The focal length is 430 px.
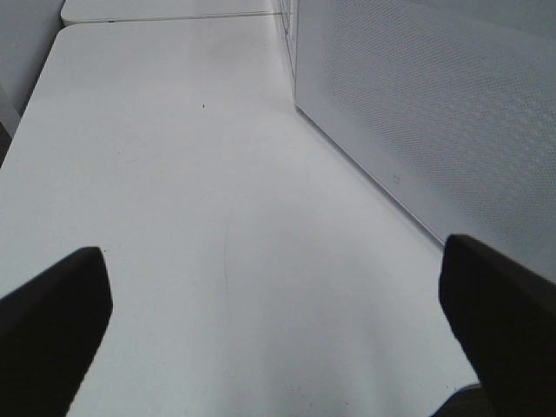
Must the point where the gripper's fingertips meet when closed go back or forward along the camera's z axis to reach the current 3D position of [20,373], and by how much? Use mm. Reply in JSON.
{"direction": "back", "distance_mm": 37}

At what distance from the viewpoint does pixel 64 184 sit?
46.2 centimetres

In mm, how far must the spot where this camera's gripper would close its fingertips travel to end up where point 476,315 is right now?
51

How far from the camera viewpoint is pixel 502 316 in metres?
0.09

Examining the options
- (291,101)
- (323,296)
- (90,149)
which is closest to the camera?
(323,296)

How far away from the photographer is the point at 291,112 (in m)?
0.54

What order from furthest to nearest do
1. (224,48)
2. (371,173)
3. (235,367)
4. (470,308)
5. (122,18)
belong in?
(122,18) > (224,48) > (371,173) > (235,367) > (470,308)

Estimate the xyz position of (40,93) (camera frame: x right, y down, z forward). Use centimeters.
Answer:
(-30.9, -12.6, 56.7)

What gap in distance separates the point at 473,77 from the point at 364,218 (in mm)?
179

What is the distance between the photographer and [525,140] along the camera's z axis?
278mm

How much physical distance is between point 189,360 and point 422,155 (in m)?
0.26

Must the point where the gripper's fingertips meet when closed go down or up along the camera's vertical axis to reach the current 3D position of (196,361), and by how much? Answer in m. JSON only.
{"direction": "down", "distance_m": 0.104}

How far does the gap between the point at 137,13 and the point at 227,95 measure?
0.26 meters

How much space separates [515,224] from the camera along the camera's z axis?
1.018ft

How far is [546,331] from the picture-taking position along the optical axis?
78mm

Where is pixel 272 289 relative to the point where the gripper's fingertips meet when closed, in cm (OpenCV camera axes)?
(-0.4, 5.7, 25.9)

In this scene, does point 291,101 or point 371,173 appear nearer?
point 371,173

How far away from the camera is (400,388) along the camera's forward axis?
1.070 ft

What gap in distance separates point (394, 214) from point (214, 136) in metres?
0.23

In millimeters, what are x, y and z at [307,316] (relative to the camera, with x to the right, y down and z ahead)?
(26, 108, 363)

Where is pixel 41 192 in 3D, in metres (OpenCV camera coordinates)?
(-0.248, 0.003, 0.456)

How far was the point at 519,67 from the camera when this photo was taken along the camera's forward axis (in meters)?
0.26

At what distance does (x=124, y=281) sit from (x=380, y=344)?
0.23 meters

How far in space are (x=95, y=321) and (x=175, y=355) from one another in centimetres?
25.1

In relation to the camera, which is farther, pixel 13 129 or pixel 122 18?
pixel 122 18

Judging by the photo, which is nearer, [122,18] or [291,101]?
[291,101]

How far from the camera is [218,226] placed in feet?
1.40
